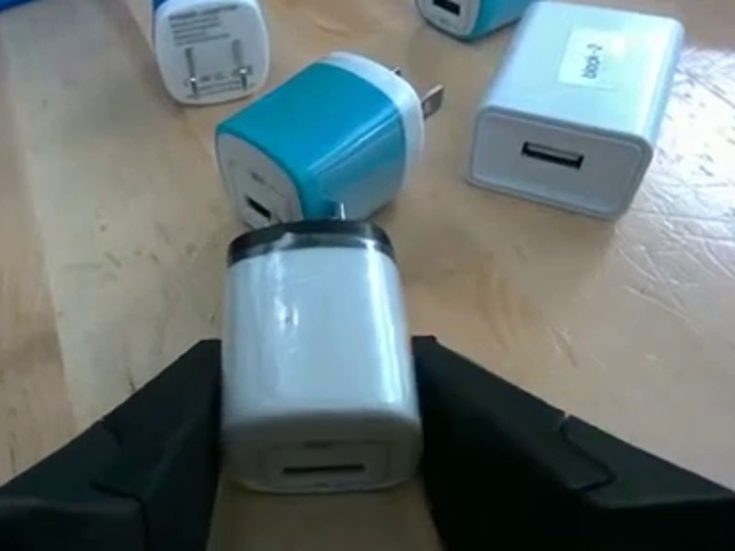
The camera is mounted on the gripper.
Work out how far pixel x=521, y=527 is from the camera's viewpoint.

7.1 cm

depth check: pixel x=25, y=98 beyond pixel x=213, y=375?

yes

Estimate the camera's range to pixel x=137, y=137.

16.4 cm

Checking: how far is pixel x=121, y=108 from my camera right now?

17.3 cm

